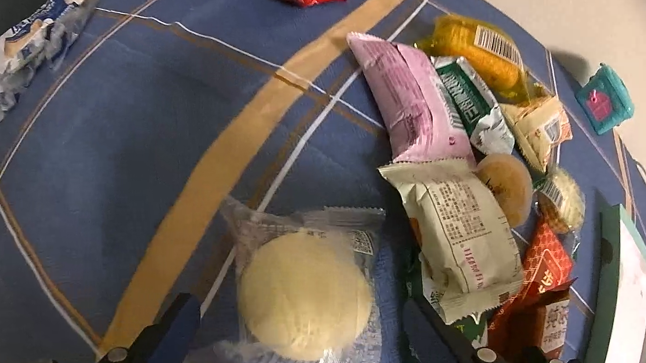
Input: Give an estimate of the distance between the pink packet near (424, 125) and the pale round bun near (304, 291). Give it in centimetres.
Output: 10.7 cm
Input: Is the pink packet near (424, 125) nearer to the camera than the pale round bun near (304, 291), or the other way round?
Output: the pale round bun
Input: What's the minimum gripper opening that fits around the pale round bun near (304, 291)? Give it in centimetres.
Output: 5.1 cm
